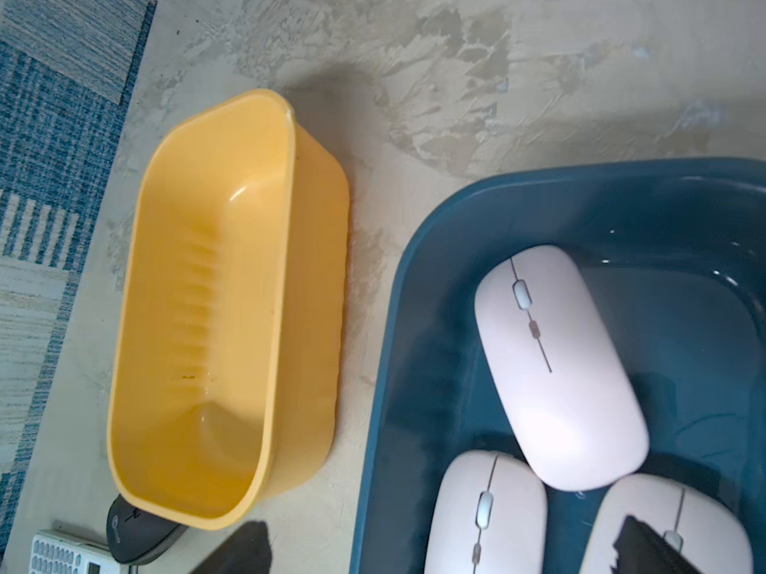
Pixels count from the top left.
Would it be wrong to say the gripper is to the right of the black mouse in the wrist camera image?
no
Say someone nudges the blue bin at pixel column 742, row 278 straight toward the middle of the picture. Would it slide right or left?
left
